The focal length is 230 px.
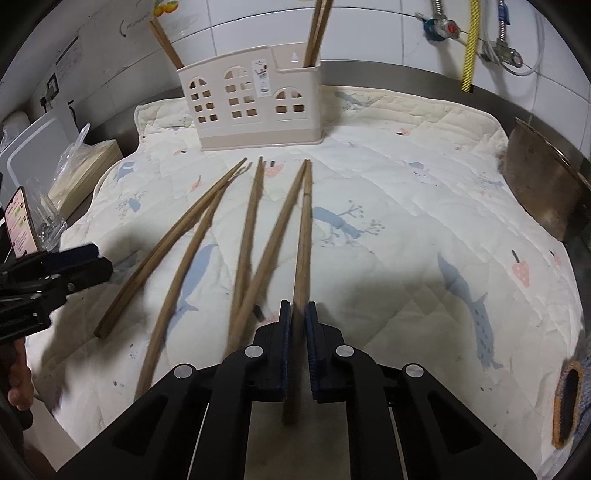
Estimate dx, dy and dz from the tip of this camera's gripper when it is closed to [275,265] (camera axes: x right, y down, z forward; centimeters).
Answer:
(-1.4, -2.6, 2.7)

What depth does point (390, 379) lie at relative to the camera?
65 millimetres

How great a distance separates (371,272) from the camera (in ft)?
0.472

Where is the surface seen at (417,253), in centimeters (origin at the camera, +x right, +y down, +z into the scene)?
(9.0, 0.2, 14.9)

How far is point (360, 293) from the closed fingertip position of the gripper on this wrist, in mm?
41

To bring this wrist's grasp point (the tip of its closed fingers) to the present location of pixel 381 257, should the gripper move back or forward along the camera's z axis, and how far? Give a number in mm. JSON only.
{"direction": "forward", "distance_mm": 22}

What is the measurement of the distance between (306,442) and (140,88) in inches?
25.10

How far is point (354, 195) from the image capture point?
19.9 cm

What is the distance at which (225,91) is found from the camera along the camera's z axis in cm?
23.1

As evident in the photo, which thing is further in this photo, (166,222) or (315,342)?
(166,222)

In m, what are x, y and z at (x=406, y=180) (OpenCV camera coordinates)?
(0.118, -0.074, 0.211)

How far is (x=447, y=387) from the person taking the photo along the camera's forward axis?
8.7 cm

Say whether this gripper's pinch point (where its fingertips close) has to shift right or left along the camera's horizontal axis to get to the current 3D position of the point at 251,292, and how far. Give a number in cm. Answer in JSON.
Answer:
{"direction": "left", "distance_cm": 2.8}

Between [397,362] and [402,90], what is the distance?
390 millimetres

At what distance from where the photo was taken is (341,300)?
0.439 feet

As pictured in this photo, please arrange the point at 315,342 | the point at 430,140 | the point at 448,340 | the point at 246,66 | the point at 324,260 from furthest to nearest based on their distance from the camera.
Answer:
the point at 430,140 → the point at 246,66 → the point at 324,260 → the point at 448,340 → the point at 315,342

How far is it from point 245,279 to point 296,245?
0.044 metres

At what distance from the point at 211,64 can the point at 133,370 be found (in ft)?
1.077

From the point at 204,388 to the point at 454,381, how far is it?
0.126m

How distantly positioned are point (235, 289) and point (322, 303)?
0.056 meters

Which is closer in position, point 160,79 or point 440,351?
point 440,351

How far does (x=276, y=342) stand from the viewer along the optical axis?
0.086 m

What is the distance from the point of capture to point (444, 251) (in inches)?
5.79

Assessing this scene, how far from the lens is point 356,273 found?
0.145m

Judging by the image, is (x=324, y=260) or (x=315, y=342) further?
(x=324, y=260)

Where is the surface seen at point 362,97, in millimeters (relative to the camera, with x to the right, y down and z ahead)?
(110, -249, 296)

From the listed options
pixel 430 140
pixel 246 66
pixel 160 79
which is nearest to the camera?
pixel 246 66
